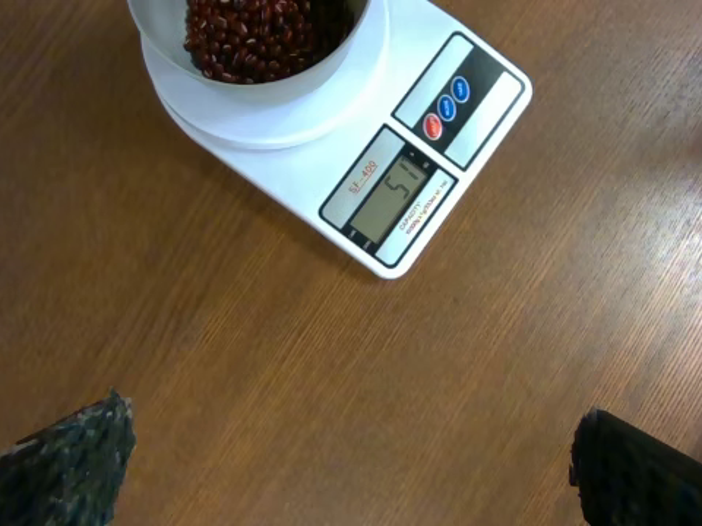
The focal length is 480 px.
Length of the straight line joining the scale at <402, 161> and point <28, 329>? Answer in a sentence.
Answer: The distance of the scale at <402, 161> from point <28, 329> is about 10.0 inches.
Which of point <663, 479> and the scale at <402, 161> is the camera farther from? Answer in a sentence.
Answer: Between point <663, 479> and the scale at <402, 161>, the one lying at greater depth is the scale at <402, 161>.
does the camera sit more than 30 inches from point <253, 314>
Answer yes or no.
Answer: no
